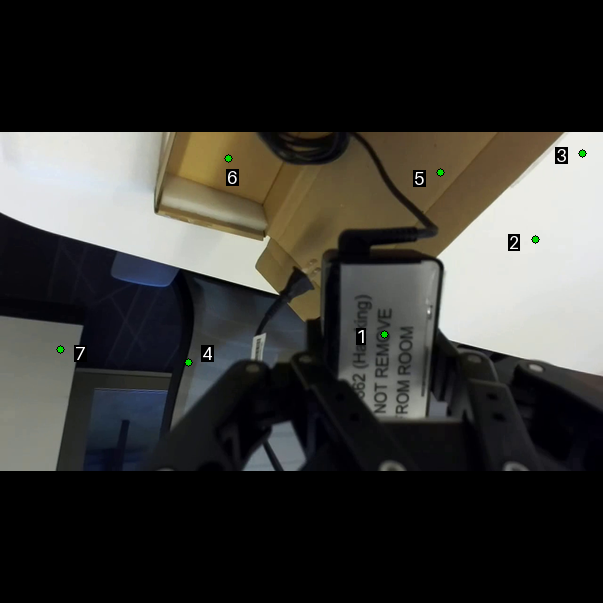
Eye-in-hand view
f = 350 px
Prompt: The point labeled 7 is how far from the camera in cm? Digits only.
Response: 144.0

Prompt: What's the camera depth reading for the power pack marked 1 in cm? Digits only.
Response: 14.6

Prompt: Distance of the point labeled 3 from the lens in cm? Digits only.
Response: 48.2

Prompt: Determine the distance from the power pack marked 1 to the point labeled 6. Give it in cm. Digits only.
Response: 29.2

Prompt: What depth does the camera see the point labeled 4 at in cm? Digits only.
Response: 67.8

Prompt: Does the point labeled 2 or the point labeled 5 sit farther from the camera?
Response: point labeled 2

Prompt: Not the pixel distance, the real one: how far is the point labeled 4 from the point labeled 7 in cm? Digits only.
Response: 110.0

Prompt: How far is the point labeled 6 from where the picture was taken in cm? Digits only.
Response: 36.0

